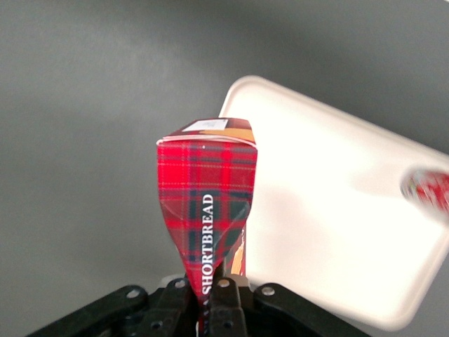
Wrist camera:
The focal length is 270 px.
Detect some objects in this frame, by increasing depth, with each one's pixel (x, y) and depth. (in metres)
red silver can: [429, 189]; 0.339 m
white plastic tray: [330, 222]; 0.393 m

